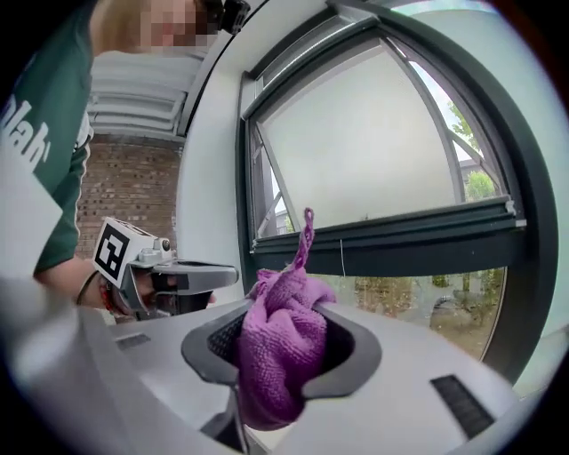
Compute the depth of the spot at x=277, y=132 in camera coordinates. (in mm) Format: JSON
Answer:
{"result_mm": 639}
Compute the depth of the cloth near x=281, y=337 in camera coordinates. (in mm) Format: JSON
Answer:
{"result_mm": 61}
